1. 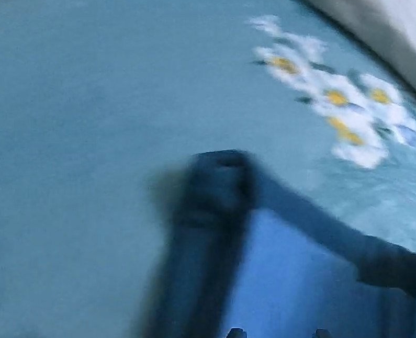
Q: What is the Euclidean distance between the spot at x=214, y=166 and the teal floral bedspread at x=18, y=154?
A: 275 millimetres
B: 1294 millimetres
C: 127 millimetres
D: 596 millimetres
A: C: 127 millimetres
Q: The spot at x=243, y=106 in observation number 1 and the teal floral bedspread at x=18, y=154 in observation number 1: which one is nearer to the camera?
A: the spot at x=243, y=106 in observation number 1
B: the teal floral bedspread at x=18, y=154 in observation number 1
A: B: the teal floral bedspread at x=18, y=154 in observation number 1
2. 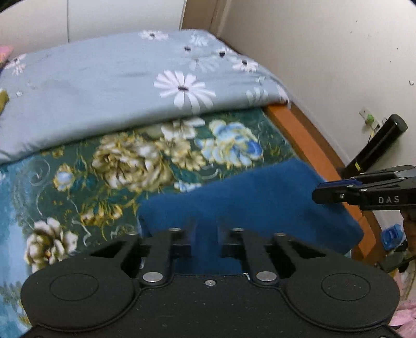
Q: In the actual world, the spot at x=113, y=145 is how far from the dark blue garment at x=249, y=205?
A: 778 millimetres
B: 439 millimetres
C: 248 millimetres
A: B: 439 millimetres
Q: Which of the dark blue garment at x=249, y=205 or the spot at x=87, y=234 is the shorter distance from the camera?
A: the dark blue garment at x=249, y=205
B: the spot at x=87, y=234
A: A: the dark blue garment at x=249, y=205
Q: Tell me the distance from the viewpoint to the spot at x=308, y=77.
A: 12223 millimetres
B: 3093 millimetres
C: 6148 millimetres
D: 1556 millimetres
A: D: 1556 millimetres
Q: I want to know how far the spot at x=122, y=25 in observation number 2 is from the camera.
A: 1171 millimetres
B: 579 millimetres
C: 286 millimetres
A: A: 1171 millimetres
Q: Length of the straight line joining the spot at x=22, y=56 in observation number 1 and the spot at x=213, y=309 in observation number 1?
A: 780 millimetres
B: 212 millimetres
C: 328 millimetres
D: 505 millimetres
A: B: 212 millimetres
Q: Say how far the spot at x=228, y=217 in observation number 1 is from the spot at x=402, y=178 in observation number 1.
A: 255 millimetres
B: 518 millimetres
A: A: 255 millimetres
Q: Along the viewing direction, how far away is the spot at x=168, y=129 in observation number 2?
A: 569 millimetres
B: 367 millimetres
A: A: 569 millimetres
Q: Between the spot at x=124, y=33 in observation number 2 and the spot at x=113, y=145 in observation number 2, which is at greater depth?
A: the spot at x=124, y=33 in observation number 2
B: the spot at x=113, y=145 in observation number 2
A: A: the spot at x=124, y=33 in observation number 2
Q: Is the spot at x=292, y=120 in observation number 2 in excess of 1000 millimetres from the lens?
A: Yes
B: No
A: B: No
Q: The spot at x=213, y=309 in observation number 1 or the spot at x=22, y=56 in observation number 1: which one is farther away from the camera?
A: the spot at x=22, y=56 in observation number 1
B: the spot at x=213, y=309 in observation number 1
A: A: the spot at x=22, y=56 in observation number 1
